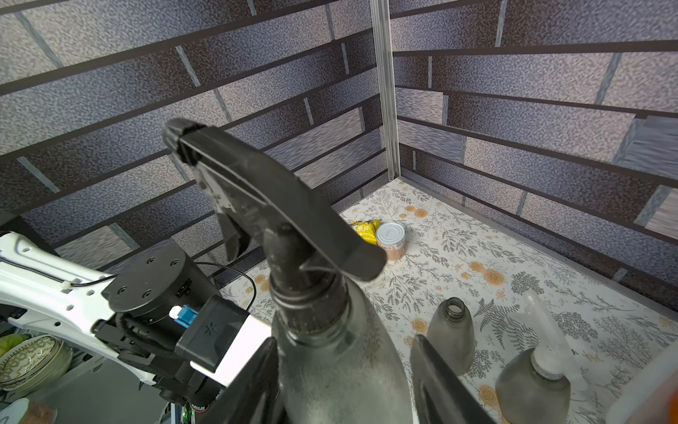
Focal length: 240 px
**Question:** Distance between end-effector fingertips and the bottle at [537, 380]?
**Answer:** about 33.5 cm

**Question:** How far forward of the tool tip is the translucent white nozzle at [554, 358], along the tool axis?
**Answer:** about 11.0 cm

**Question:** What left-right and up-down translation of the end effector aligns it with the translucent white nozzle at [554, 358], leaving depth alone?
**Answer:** right by 23.7 cm, down by 16.7 cm

